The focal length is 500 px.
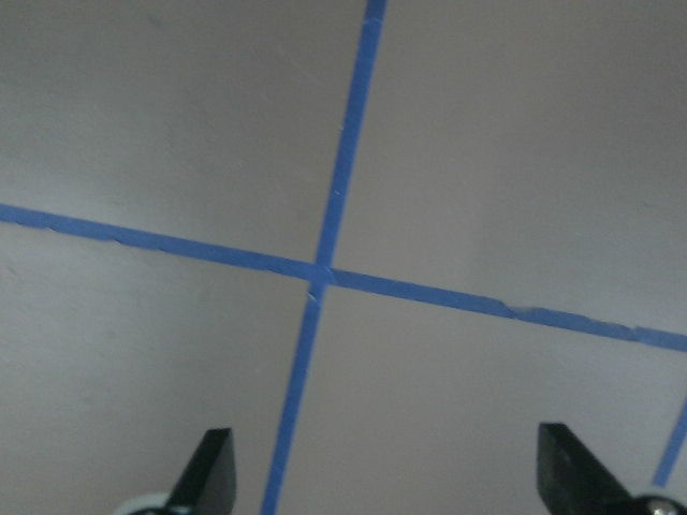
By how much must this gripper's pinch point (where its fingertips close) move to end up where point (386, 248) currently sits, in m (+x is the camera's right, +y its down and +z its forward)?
(0.012, -0.063, 0.123)

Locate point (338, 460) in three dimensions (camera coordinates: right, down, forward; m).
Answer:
(-0.004, 0.128, 0.313)

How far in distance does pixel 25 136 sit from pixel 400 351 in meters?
0.240

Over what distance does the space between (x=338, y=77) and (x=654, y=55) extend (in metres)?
0.167

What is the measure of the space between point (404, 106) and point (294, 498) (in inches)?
9.79

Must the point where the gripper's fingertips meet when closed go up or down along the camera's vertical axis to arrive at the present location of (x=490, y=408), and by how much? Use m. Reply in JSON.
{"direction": "down", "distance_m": 0.035}

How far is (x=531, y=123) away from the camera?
0.269m

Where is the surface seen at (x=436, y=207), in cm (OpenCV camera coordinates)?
(5.0, -2.8, 27.8)

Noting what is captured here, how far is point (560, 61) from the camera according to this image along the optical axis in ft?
0.858

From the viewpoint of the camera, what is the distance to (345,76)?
262 millimetres

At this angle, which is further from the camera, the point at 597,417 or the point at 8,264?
the point at 597,417

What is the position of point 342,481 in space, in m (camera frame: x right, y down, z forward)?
(-0.002, 0.142, 0.316)

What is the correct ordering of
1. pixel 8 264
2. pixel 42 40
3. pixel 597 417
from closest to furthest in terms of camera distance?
pixel 42 40, pixel 8 264, pixel 597 417

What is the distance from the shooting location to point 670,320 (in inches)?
11.58

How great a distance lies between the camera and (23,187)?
0.899ft

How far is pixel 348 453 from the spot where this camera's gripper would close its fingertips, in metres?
0.166

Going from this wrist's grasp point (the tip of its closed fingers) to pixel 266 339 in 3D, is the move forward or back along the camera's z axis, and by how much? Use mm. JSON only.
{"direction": "forward", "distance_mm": 135}

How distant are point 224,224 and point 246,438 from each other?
13.4cm

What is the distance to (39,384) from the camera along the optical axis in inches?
11.84

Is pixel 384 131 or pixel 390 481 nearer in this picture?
pixel 384 131

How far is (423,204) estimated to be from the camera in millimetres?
278

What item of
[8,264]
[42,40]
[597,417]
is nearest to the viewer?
[42,40]

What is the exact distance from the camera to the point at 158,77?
0.262 meters

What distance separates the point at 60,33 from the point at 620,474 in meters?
0.416

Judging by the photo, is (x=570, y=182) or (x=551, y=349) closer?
(x=570, y=182)

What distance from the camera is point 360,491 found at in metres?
0.318

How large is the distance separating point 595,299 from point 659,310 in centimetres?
4.0
